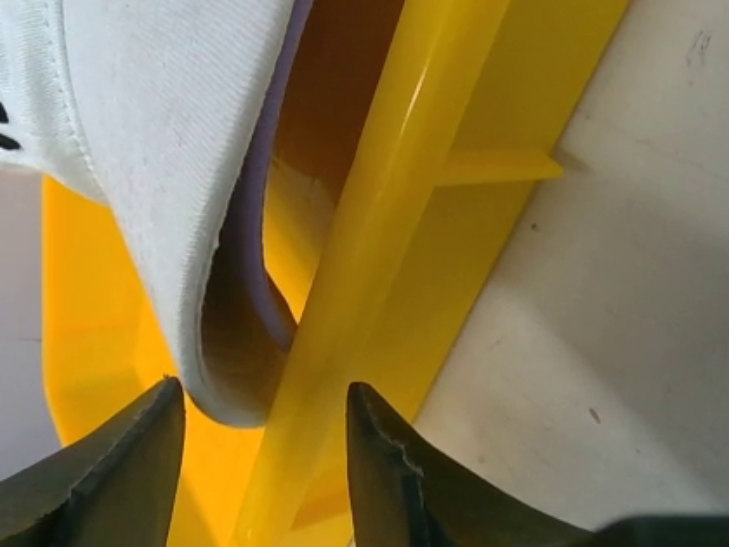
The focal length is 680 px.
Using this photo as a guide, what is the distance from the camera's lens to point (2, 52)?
0.488 ft

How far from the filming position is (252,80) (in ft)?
0.304

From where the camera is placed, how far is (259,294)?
128 mm

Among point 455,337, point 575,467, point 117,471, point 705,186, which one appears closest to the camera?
point 117,471

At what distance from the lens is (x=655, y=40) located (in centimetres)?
14.4

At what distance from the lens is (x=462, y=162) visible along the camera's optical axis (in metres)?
0.134

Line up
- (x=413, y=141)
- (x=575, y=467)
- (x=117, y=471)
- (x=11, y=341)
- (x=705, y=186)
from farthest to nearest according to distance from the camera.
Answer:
(x=11, y=341) > (x=575, y=467) > (x=705, y=186) > (x=413, y=141) > (x=117, y=471)

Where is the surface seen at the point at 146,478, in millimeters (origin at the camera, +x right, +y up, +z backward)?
(-36, -33, -106)

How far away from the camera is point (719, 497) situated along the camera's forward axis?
0.466ft

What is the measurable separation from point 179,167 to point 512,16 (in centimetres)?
6.2

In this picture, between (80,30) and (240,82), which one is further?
(80,30)

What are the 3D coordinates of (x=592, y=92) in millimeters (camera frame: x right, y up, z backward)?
(49, 39, -155)

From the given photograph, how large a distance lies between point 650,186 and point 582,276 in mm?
25

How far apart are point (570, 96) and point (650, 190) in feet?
0.084

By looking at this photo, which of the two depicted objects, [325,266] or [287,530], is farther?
[287,530]

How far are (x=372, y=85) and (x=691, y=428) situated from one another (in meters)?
0.132

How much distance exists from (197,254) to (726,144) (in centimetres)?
10.0

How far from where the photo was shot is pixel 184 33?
102mm

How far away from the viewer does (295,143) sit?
25.5cm

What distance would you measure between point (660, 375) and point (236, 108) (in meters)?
0.108

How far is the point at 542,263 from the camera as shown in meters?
0.172

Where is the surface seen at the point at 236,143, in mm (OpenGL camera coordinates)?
(-18, 18, -96)
